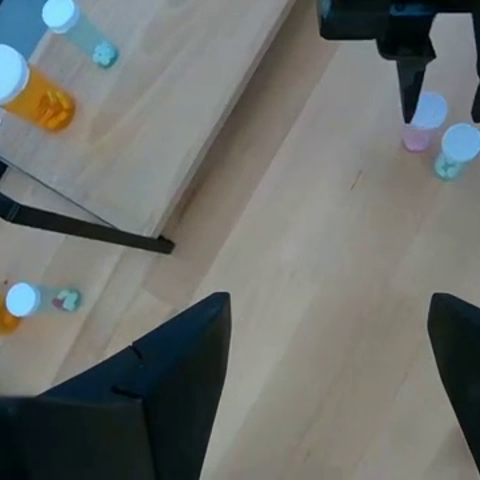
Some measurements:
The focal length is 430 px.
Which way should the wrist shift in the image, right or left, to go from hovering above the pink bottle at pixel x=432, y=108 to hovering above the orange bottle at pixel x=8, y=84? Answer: left
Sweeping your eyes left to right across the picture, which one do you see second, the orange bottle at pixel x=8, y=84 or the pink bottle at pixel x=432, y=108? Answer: the pink bottle
